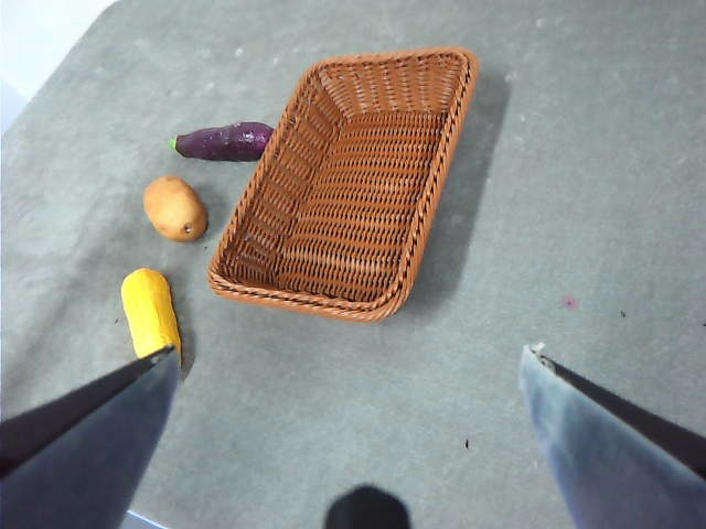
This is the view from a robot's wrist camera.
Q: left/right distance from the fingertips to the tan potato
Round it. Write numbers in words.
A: nineteen centimetres left
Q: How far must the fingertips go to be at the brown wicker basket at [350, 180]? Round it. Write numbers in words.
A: thirty-nine centimetres
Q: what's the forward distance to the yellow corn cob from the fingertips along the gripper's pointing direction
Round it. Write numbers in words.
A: thirty-two centimetres
